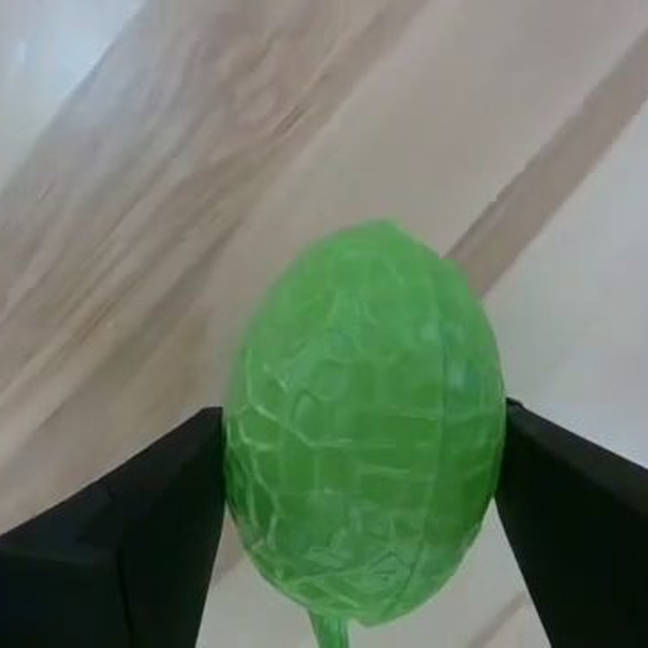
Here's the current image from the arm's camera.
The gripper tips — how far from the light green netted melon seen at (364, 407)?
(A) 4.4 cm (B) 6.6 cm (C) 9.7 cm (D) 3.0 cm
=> D
